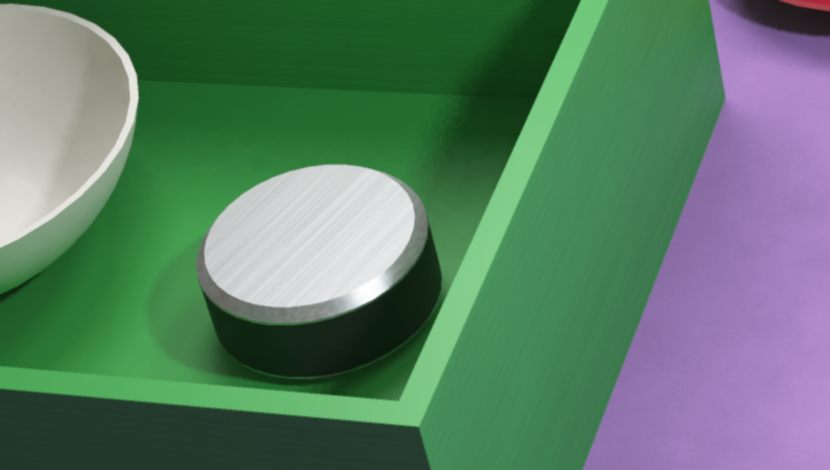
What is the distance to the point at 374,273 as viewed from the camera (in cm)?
105.2

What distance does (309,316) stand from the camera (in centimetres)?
104.6

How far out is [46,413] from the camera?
0.919 metres

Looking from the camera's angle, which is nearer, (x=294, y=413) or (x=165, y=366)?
(x=294, y=413)

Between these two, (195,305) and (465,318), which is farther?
(195,305)

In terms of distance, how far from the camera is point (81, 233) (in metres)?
1.123

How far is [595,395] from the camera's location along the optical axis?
102.1 centimetres

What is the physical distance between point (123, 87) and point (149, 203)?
4.7 cm

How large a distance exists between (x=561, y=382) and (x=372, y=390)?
97mm

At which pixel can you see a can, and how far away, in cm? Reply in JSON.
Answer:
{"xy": [319, 271], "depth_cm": 105.9}

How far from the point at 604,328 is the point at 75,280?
0.224 m

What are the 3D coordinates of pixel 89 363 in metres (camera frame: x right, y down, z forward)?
(-0.119, 0.047, 1.101)

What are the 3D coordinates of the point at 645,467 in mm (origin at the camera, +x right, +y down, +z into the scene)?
(77, 78, 1008)

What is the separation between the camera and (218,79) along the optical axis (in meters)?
1.215

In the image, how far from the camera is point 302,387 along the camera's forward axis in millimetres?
1068

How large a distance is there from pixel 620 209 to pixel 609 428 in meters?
0.075

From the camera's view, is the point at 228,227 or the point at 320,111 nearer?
the point at 228,227

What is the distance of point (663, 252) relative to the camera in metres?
1.084
